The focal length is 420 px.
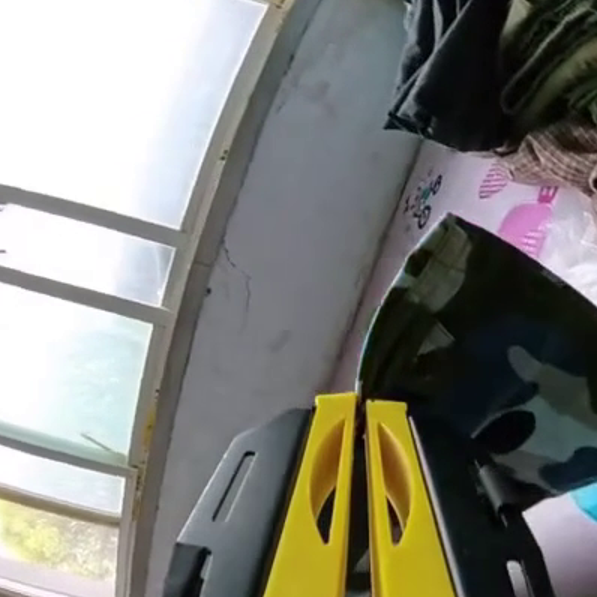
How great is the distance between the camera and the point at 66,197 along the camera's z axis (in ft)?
4.73

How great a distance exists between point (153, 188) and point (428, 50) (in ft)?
3.60

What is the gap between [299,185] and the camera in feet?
4.22

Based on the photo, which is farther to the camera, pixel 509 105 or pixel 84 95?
pixel 84 95

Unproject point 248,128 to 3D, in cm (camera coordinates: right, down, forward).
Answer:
(-15.4, -50.6, 122.4)

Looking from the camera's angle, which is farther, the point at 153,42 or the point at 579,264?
the point at 153,42

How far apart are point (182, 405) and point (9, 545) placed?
140.7 centimetres

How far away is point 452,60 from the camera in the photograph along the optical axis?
54.0cm

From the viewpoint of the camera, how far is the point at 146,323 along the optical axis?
1.57 m

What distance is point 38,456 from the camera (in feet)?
5.12

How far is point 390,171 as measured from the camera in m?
1.32

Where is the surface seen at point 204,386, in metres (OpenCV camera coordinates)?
(-0.313, 0.278, 1.359)

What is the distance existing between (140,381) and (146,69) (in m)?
1.15

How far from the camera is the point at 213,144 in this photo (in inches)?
57.21

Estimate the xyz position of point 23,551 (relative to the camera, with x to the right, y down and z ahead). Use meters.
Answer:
(-1.461, 1.173, 1.644)

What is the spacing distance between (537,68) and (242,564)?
0.65 m

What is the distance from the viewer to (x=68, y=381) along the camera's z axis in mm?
1556

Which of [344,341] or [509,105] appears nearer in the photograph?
[509,105]

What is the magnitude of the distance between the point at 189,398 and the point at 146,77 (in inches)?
45.01

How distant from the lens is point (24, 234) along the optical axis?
143.6cm

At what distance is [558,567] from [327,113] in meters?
1.27
